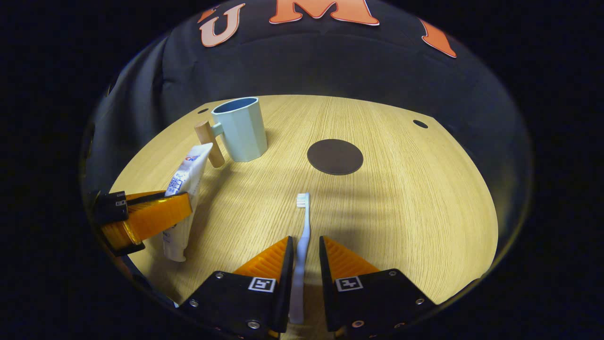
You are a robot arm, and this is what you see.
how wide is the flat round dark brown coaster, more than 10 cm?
no

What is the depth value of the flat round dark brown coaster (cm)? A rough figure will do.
about 22 cm

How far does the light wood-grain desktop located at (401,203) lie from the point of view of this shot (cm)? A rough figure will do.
about 16 cm

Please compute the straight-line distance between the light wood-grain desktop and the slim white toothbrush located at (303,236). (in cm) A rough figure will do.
about 13 cm

